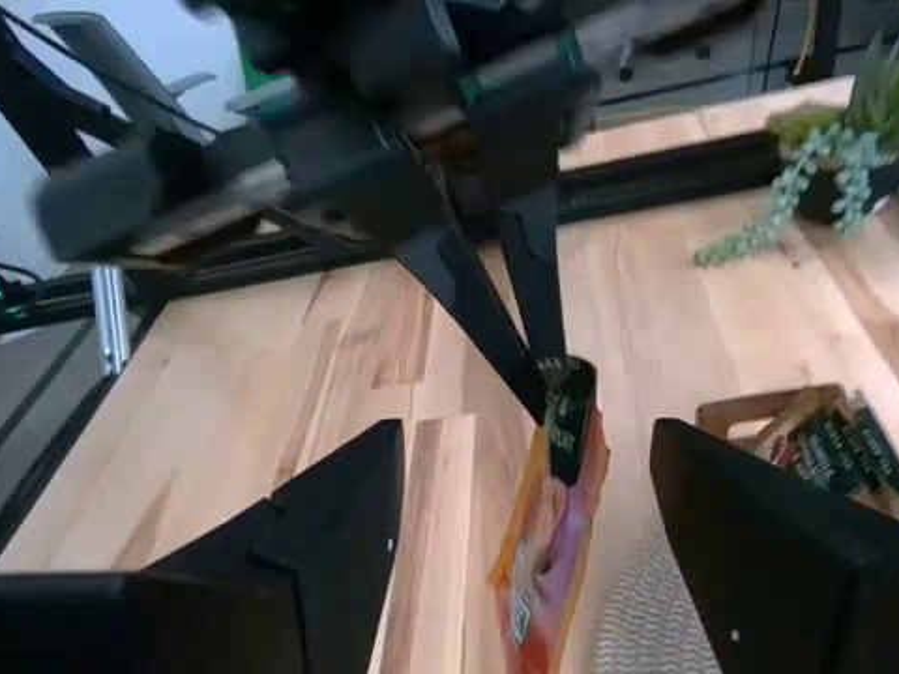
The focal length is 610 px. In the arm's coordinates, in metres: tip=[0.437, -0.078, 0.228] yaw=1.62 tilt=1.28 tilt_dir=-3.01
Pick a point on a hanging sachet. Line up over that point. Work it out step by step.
Hanging sachet: at (549, 534)
Spot straight below the gripper: (556, 499)
Offset right in the picture ≈ -0.002 m
Offset up in the picture ≈ -0.003 m
Picture right, in the arm's axes = (cos(yaw), sin(yaw)) = (cos(1.62), sin(1.62)) = (-0.049, 0.999)
Picture up, in the arm's axes = (-sin(yaw), cos(yaw)) = (-0.999, -0.049)
Move = offset right * picture right + offset up * picture up = -0.002 * (-0.049, 0.999) + (-0.003) * (-0.999, -0.049) = (0.003, -0.002) m
Target = tip + move = (0.437, -0.078) + (0.003, -0.002) = (0.440, -0.080) m
Length of the move = sqrt(0.003^2 + (-0.002)^2) = 0.004 m
Lined up to begin with (within 0.02 m)? 0.004 < 0.02, so yes
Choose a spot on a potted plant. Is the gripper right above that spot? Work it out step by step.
Potted plant: at (845, 130)
Spot straight below the gripper: (556, 499)
Offset right in the picture ≈ 0.225 m
Offset up in the picture ≈ 0.356 m
Picture right, in the arm's axes = (cos(yaw), sin(yaw)) = (cos(1.62), sin(1.62)) = (-0.049, 0.999)
Picture up, in the arm's axes = (-sin(yaw), cos(yaw)) = (-0.999, -0.049)
Move = offset right * picture right + offset up * picture up = 0.225 * (-0.049, 0.999) + 0.356 * (-0.999, -0.049) = (-0.367, 0.207) m
Target = tip + move = (0.437, -0.078) + (-0.367, 0.207) = (0.070, 0.129) m
Length of the move = sqrt((-0.367)^2 + 0.207^2) = 0.421 m
Lined up (within 0.02 m)? 0.421 >= 0.02, so no
